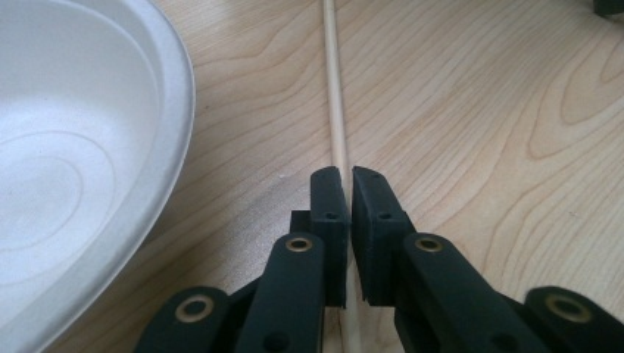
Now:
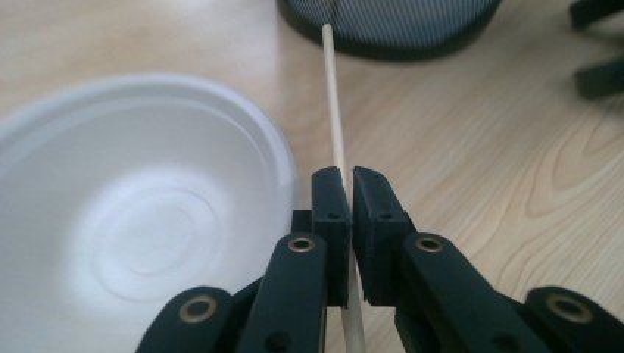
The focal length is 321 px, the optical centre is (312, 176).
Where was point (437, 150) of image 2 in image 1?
[417, 77]
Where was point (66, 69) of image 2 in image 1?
out of view
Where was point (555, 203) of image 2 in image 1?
[563, 141]
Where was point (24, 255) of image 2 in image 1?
out of view
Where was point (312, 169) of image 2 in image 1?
[251, 103]
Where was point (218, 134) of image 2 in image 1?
[99, 47]
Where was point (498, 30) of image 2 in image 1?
out of view
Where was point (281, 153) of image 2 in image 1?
[173, 62]
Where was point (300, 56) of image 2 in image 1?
out of view
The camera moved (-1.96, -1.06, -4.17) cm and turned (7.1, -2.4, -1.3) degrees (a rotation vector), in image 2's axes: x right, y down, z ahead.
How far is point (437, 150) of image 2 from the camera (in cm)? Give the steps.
In image 1: (417, 77)
Lens distortion: small
Corrected for the turn = (417, 77) rotated by (-7.1, 2.4, 1.3) degrees = (431, 121)
Parallax in y = 121 − 150 = -29 px
Pixels from centre = 121 − 176 = -55 px
Depth = (focal length × move down − pixels from centre × move ahead) ÷ parallax = (321 × (-1.06) − (-55) × (-4.17)) ÷ (-29) = (-340.26 − 229.35) ÷ (-29) = -569.61 ÷ (-29) = 19.6 cm
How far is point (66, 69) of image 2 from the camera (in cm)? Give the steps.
In image 1: out of view, so can't triangulate
Depth ≈ 21.8 cm
